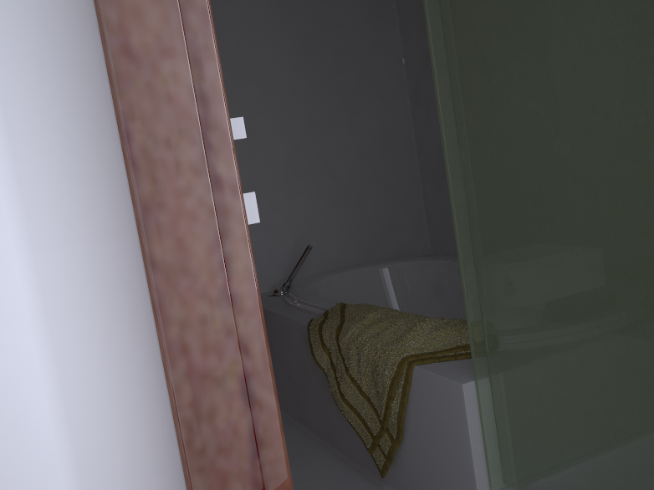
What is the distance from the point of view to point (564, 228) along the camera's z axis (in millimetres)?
1454

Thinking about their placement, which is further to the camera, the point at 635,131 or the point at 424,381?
the point at 424,381

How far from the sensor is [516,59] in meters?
1.48

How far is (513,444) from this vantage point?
1752 millimetres

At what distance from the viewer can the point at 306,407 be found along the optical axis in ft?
9.34

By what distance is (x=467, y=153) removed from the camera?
1691 mm

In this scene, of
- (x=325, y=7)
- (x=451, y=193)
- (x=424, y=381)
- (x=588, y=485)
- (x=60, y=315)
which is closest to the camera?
(x=60, y=315)

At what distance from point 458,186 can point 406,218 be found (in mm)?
2018

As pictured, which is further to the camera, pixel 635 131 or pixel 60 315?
pixel 635 131

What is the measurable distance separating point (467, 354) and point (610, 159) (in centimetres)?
82

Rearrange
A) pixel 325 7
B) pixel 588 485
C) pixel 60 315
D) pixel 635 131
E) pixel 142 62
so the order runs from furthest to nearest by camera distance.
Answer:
pixel 325 7 > pixel 588 485 > pixel 635 131 > pixel 60 315 > pixel 142 62

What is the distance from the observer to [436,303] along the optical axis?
3404 mm

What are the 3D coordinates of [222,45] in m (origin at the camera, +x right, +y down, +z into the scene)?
(-0.47, -0.89, 3.31)

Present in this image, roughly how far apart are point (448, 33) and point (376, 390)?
105cm

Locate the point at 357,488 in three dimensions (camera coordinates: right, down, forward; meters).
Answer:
(0.10, 0.76, 2.33)

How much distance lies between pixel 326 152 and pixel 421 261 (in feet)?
2.25

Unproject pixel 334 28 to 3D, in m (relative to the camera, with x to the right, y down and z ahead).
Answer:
(0.03, -1.03, 3.53)

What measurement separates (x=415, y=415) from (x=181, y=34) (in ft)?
5.46

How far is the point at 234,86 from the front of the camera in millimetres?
3340

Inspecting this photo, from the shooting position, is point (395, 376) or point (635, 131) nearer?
point (635, 131)

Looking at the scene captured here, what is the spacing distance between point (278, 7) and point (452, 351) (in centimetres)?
205

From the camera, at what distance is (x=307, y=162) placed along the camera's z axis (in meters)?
3.51

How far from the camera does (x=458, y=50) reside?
64.9 inches
